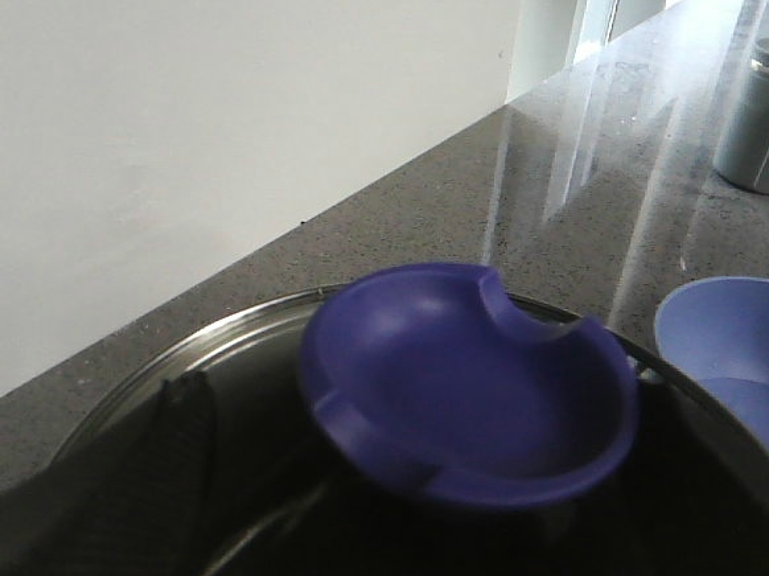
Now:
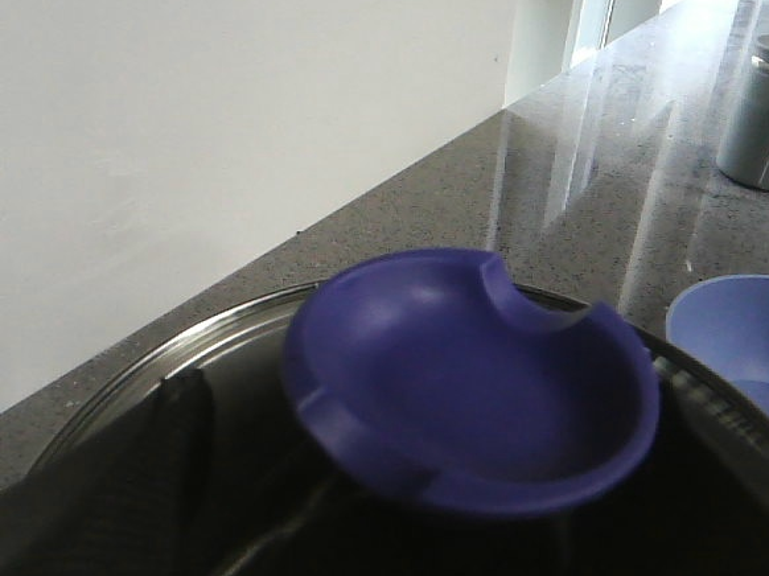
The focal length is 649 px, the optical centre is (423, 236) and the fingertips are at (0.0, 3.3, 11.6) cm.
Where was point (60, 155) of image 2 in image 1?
[76, 145]
